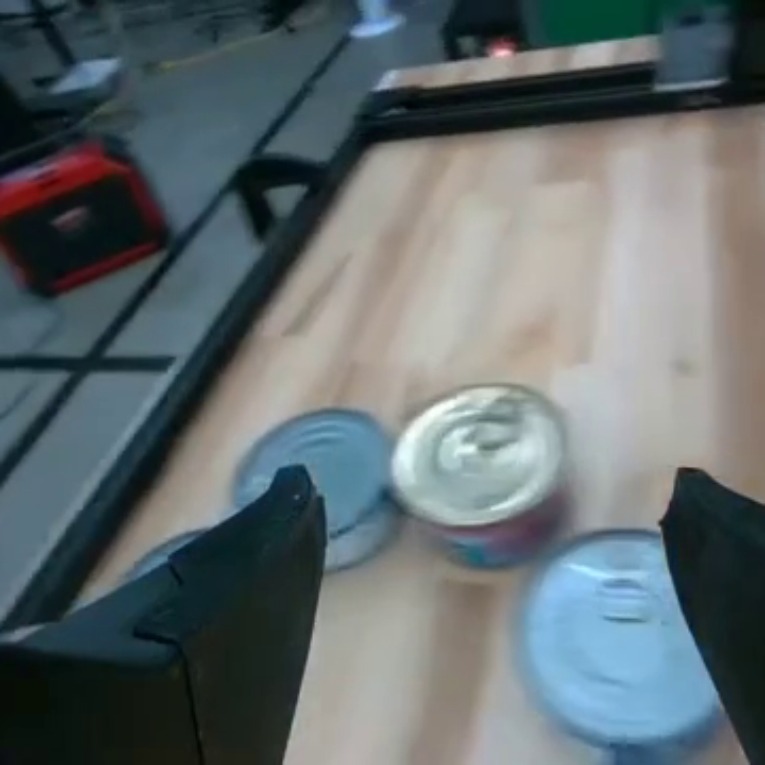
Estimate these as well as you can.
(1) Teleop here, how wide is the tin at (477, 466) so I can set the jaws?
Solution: 3.1 in
